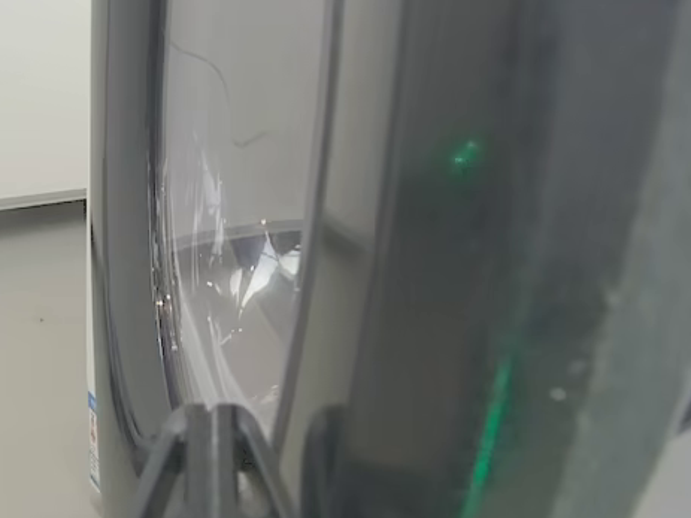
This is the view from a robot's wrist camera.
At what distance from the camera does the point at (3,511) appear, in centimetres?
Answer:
62.3 cm
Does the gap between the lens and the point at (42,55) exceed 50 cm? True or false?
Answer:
true
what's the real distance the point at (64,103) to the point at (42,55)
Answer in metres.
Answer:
0.072 m
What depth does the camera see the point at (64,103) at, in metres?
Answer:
1.107 m
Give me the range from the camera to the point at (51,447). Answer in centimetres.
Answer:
72.0 cm
